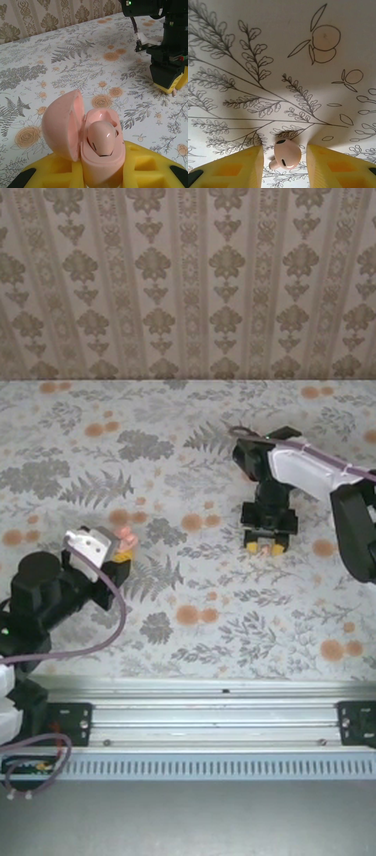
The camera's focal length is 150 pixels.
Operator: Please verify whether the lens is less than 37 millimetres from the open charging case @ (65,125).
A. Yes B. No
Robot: B
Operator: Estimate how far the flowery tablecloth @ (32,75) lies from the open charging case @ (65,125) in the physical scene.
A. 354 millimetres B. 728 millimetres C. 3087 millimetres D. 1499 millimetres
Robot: A
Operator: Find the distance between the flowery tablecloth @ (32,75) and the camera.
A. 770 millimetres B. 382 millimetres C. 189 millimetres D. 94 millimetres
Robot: B
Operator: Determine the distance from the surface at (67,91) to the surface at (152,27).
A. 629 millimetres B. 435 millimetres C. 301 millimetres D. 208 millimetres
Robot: B
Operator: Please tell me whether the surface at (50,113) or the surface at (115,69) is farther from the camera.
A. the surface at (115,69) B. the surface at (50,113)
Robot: A
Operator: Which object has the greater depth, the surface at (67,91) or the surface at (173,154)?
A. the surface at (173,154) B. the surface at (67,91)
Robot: B
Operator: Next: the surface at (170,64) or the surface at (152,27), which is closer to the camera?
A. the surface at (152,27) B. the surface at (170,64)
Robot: B
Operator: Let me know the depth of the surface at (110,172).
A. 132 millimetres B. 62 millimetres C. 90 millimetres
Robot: B
